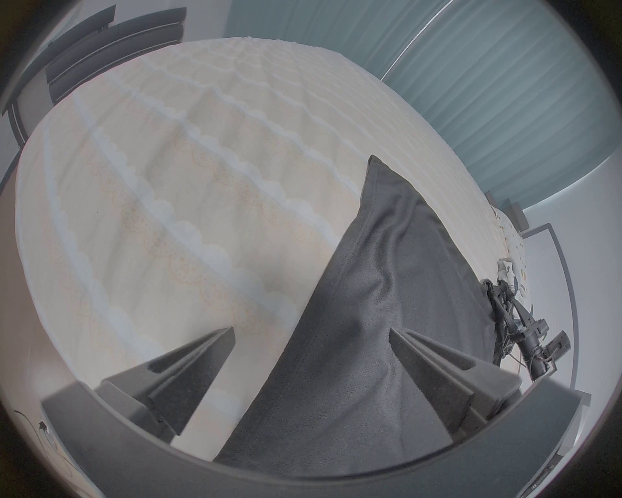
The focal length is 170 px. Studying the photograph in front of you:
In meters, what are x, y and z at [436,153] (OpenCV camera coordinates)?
(0.461, -0.350, 0.473)

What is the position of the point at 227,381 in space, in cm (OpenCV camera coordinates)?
(-5.3, 8.4, 8.4)

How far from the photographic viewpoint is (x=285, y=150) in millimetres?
165

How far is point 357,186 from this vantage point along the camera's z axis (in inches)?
7.59

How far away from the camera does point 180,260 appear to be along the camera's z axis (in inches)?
3.79

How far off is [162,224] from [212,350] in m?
0.094

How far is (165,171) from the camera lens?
0.105 m

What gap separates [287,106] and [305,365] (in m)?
0.302

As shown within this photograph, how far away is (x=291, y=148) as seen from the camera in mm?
170

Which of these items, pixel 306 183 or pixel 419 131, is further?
pixel 419 131

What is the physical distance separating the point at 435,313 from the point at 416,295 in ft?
0.166

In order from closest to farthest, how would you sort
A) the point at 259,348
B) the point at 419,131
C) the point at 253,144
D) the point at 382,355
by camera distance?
the point at 259,348 → the point at 382,355 → the point at 253,144 → the point at 419,131

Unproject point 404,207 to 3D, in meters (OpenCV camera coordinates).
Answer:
(0.126, -0.057, 0.204)

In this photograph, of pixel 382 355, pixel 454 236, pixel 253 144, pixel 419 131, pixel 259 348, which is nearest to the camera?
pixel 259 348

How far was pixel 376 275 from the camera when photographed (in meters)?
0.151

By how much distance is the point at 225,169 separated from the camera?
13.0 centimetres

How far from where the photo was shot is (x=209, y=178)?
0.121 m

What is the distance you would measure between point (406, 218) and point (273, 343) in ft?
0.671

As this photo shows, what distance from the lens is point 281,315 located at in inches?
4.42

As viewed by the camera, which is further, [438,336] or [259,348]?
[438,336]

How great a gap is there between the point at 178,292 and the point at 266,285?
60 mm

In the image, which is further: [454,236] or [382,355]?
[454,236]

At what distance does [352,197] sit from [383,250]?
0.068 m
